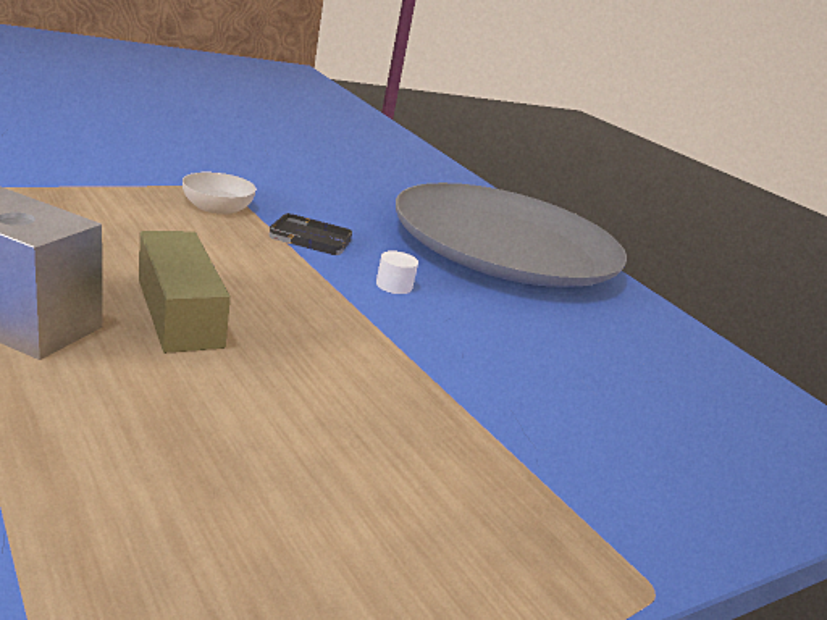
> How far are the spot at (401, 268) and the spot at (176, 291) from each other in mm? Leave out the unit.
217
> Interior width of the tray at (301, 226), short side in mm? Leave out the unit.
50
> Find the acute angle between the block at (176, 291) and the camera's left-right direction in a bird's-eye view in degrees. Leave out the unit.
62
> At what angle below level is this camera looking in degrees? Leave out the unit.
27
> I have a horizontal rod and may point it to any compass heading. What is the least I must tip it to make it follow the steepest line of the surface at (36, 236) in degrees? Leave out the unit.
1
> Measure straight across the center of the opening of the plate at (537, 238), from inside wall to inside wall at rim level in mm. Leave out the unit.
263
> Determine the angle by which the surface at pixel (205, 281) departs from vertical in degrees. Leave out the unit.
90
